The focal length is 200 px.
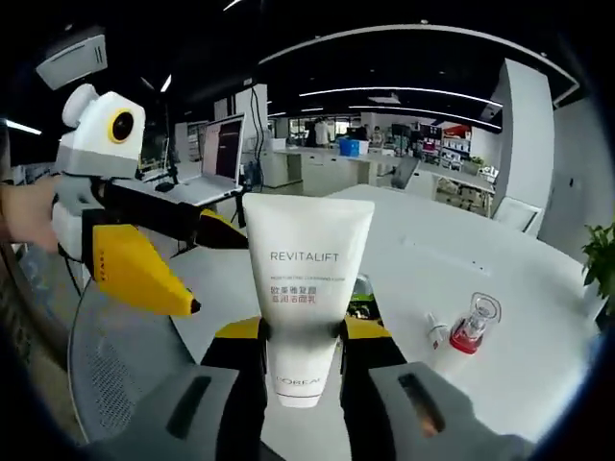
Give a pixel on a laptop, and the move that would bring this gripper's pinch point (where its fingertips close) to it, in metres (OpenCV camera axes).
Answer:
[219,149], offset (-0.324, -0.350, 0.522)

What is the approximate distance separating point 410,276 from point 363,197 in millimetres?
603

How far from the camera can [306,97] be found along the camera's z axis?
190.20 inches

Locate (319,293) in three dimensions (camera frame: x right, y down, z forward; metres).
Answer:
(0.007, 0.031, 0.095)

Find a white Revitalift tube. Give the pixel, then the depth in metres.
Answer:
(306, 288), 0.094 metres

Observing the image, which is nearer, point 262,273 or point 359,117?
point 262,273

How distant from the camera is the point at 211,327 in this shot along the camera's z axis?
297mm

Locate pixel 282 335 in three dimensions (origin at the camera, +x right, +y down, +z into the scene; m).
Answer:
(-0.012, 0.059, 0.101)

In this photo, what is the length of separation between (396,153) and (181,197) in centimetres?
554.1

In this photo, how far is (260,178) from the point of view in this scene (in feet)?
13.075

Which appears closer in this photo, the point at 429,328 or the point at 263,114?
the point at 429,328

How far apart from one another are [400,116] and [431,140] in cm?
155.2

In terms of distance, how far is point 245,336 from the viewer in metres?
0.085

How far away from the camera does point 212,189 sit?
609mm

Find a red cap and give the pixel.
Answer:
(473, 327)

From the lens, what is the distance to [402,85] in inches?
133.03

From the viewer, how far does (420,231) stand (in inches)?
24.11

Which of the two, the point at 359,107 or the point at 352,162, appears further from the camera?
the point at 359,107

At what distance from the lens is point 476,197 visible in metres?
2.780

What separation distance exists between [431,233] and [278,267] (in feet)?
2.207
